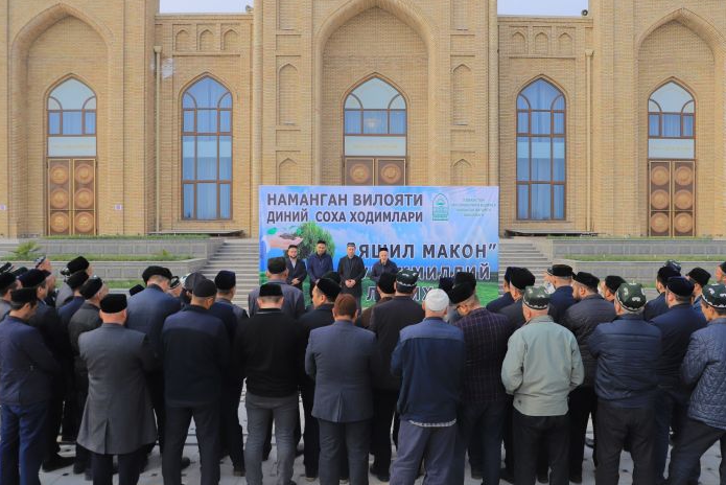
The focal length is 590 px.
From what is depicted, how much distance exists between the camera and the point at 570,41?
66.7 feet

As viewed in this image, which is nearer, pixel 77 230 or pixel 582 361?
pixel 582 361

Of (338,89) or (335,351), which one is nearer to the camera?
(335,351)

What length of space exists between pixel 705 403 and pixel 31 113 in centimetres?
2231

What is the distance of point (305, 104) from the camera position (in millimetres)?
19324

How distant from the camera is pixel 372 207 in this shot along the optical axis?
9496 millimetres

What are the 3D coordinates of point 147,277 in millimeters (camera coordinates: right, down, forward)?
(-1943, 316, 5347)

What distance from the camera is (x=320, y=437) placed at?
4.52 metres

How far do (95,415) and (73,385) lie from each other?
1.26m

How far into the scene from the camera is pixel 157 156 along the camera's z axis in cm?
2032

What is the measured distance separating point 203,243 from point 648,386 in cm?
1316

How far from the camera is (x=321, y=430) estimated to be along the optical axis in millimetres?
4460

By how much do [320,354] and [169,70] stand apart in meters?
18.6

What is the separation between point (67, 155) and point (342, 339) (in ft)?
64.6

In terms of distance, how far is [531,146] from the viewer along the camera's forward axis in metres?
20.7

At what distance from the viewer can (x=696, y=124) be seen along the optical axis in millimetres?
20610

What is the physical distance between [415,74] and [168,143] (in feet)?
29.2

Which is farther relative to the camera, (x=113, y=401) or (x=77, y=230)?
(x=77, y=230)

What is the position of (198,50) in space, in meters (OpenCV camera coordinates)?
(-5.66, -6.63, 20.38)

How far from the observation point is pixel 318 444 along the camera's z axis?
4955 mm

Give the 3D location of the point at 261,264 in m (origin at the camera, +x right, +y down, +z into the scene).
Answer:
(-1.59, 0.35, 9.24)
